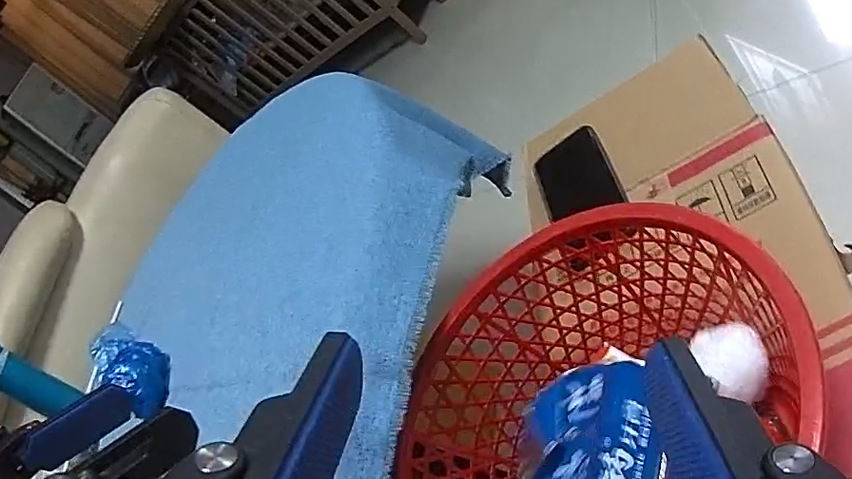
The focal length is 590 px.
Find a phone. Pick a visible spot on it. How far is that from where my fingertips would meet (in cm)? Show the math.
Where the fingertips would meet: at (502, 348), depth: about 12.9 cm
Phone: at (574, 176), depth: about 52.7 cm
Ahead = object depth - fingertip depth = 52.7 - 12.9 = 39.8 cm
Right of the fingertips: about 6.9 cm
Down from the fingertips: about -4.7 cm
Distance = sqrt(ahead^2 + right^2 + down^2) = sqrt(39.8^2 + 6.9^2 + (-4.7)^2) = 40.7 cm
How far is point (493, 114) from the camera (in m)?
1.555
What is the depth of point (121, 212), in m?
0.945
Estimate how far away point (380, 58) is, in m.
2.363
